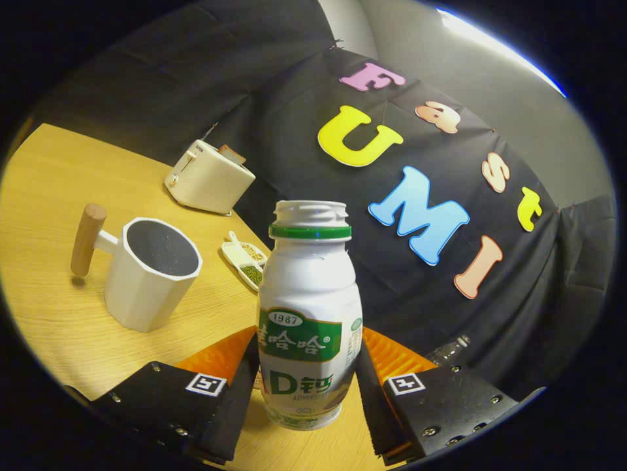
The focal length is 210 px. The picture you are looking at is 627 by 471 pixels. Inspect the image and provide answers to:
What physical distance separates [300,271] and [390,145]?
819mm

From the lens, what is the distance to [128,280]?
0.375ft

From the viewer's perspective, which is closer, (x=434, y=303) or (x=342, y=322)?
(x=342, y=322)

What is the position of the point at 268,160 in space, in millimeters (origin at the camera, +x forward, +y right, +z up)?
(789, -177, 341)

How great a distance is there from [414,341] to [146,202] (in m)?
0.993

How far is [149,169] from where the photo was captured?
49.0cm

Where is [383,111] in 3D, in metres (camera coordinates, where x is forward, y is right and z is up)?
(0.730, 0.300, 0.605)

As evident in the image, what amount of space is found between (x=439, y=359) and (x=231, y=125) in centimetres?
117.9

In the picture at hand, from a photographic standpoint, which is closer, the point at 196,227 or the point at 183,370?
the point at 183,370

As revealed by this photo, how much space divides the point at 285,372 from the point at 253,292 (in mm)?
308

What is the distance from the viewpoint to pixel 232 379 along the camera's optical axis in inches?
2.81

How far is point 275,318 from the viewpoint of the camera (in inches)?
3.38

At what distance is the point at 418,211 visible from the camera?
0.704 m

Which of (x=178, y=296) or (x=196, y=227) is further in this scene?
(x=196, y=227)

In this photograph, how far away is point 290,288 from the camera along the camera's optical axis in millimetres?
86

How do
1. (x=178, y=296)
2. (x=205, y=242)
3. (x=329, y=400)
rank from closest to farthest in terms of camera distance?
(x=329, y=400) < (x=178, y=296) < (x=205, y=242)

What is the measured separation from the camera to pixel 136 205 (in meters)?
0.303

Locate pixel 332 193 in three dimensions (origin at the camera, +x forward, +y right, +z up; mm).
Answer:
(750, 69, 173)

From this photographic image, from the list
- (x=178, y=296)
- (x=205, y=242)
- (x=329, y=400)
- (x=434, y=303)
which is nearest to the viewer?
(x=329, y=400)

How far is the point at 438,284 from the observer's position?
681 mm

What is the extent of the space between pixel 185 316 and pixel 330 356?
21.1cm

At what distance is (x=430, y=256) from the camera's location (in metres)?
0.691

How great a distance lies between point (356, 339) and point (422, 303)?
739mm
